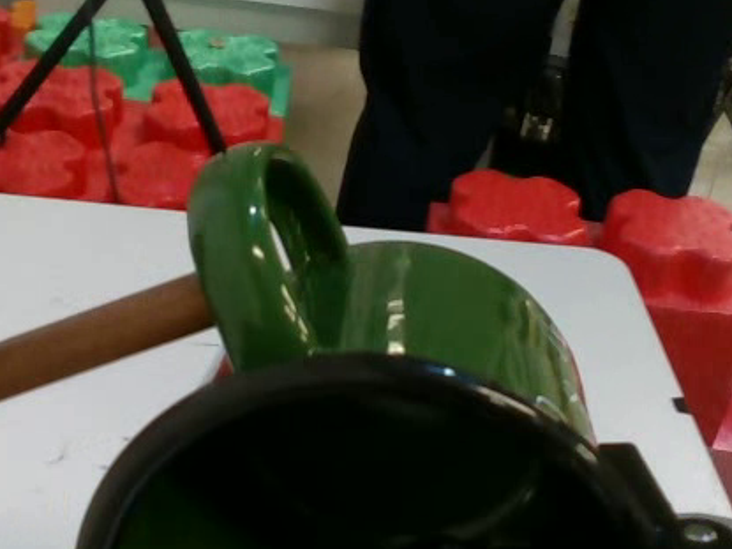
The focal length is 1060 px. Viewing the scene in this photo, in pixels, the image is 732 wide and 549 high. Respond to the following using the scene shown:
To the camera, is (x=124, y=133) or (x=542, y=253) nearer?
(x=542, y=253)

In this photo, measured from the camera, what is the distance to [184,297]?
0.536 ft

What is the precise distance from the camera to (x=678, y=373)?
0.981 metres

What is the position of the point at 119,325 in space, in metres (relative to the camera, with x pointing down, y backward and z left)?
(0.008, -0.167, 0.038)

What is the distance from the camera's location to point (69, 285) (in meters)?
0.707

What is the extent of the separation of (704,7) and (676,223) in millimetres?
297

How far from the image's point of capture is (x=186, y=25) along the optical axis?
1320 millimetres

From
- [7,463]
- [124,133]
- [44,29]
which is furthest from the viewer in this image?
[44,29]

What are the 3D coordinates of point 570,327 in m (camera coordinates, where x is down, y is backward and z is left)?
(0.036, -0.726, -0.140)

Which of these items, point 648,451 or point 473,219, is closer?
point 648,451

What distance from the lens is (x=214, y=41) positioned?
1244 millimetres

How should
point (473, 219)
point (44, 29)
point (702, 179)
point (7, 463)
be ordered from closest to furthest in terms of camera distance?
point (7, 463), point (473, 219), point (44, 29), point (702, 179)

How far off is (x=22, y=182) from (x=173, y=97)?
0.207 metres

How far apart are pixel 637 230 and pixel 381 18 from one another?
14.30 inches

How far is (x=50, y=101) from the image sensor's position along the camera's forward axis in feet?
3.478

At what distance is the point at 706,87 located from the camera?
1229mm

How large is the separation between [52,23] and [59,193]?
385 millimetres

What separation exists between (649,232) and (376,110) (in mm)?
368

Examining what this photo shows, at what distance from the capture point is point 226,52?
1.222 metres

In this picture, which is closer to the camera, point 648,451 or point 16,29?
point 648,451

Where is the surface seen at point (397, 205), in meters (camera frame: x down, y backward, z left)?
(-0.078, -1.213, -0.036)

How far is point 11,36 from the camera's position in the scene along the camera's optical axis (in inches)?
50.16

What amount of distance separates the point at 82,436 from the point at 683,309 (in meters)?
0.568
